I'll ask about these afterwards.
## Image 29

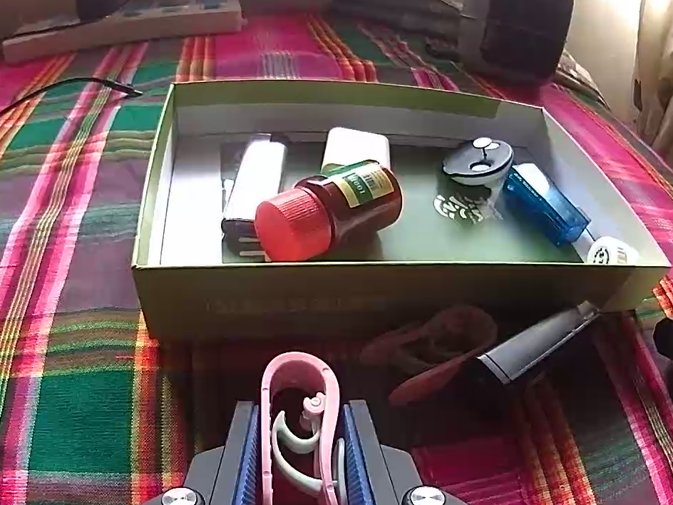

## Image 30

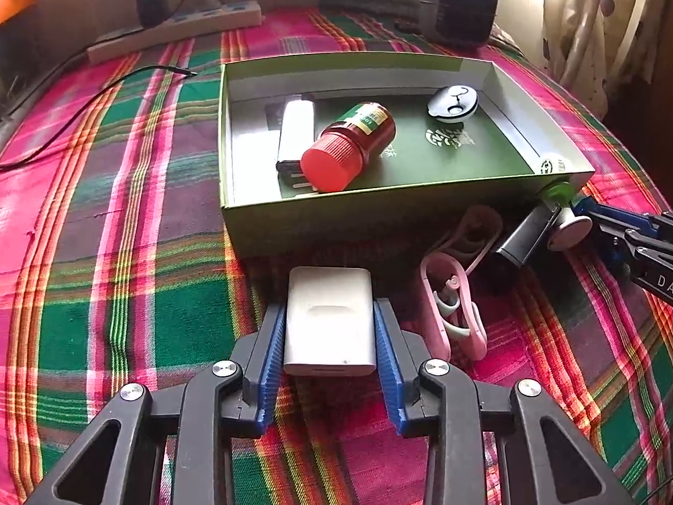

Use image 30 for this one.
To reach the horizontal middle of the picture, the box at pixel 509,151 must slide left.
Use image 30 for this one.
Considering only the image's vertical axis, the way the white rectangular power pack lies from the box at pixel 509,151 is down.
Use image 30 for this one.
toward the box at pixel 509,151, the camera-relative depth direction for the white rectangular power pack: farther
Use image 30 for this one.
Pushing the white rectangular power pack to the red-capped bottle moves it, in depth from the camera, farther
